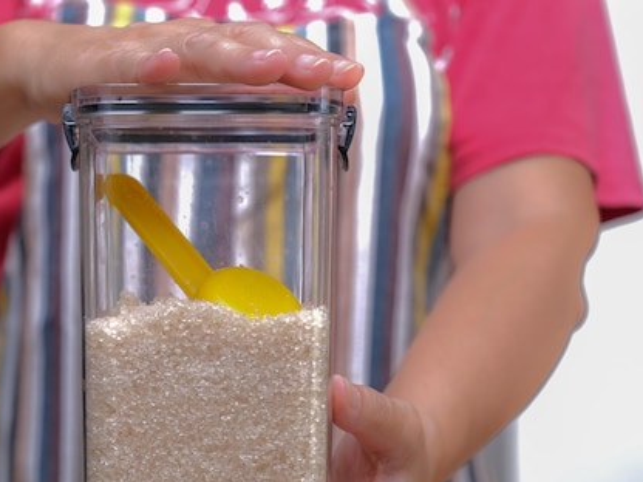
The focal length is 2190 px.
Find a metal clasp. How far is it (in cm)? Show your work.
Pixel: (347, 135)
Endpoints: (343, 169), (351, 105)
Size in the image = sqrt((351 - 343)**2 + (169 - 105)**2) = 64 px
Actual size ~ 3.1 cm
Distance from the camera = focal length * actual size / size in the image = 2190 * 3.1 / 64 = 106.1 cm
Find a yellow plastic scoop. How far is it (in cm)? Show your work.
Pixel: (190, 261)
Endpoints: (104, 189), (277, 314)
Size in the image = sqrt((277 - 104)**2 + (314 - 189)**2) = 213 px
Actual size ~ 10.0 cm
Distance from the camera = focal length * actual size / size in the image = 2190 * 10.0 / 213 = 102.8 cm
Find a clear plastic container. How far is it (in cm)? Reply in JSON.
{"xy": [195, 345], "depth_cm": 100.1}
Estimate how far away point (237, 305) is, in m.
1.009
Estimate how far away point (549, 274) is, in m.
1.304
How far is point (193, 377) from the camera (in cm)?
100.1
